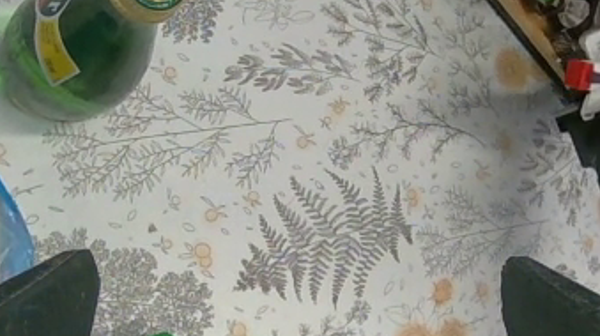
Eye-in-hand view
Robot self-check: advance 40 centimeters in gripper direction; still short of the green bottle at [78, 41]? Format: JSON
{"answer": false}

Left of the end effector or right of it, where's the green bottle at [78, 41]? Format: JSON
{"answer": "left"}

